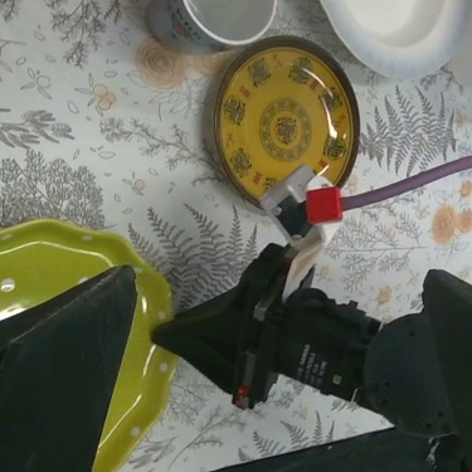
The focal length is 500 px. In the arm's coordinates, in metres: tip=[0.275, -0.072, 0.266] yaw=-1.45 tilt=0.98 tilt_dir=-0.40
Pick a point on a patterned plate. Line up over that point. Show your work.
Patterned plate: at (286, 106)
Going straight down, the gripper lands at: (79, 222)
Offset right in the picture ≈ 0.171 m
Offset up in the picture ≈ 0.093 m
Picture right, in the arm's axes = (cos(yaw), sin(yaw)) = (cos(-1.45), sin(-1.45)) = (0.121, -0.993)
Picture up, in the arm's axes = (-sin(yaw), cos(yaw)) = (0.993, 0.121)
Move = offset right × picture right + offset up × picture up = 0.171 × (0.121, -0.993) + 0.093 × (0.993, 0.121) = (0.113, -0.159) m
New position = tip + move = (0.275, -0.072) + (0.113, -0.159) = (0.388, -0.231) m
Distance to move = √(0.113² + (-0.159)²) = 0.195 m
Lined up to begin with (within 0.02 m)? 0.195 ≥ 0.02, so no
